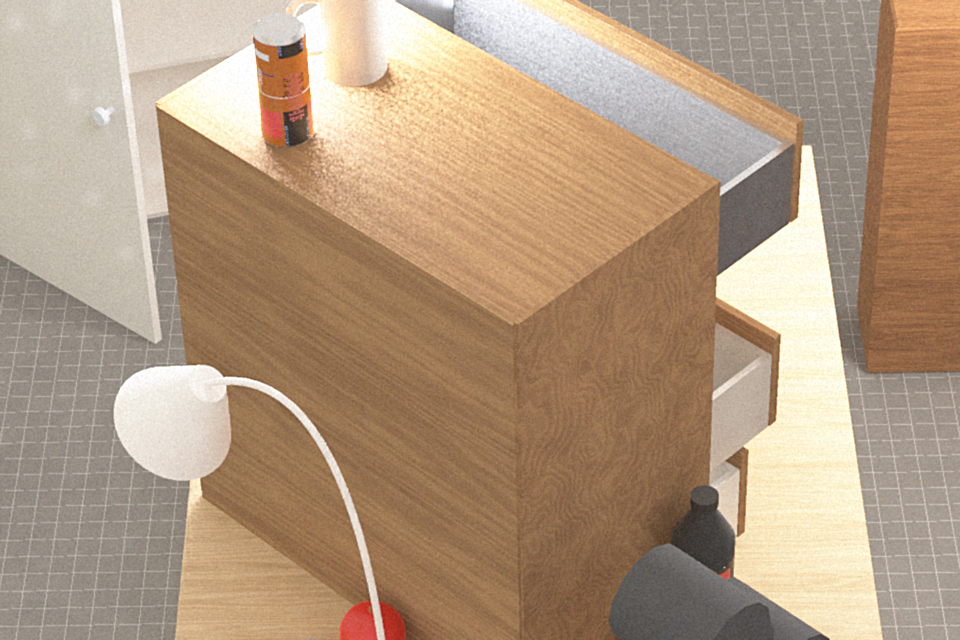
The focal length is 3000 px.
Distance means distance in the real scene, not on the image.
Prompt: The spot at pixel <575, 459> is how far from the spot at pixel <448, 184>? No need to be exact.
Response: Just about 1 foot.

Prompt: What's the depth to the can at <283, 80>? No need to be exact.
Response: Approximately 10 feet.

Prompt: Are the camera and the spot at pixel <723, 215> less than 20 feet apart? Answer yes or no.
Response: Yes.

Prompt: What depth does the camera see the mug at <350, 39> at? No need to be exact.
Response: The depth is 10 feet.

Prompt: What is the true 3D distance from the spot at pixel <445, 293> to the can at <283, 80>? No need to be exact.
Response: Straight line: 1 foot.

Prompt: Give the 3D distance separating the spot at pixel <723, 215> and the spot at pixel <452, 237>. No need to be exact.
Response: roughly 1 foot

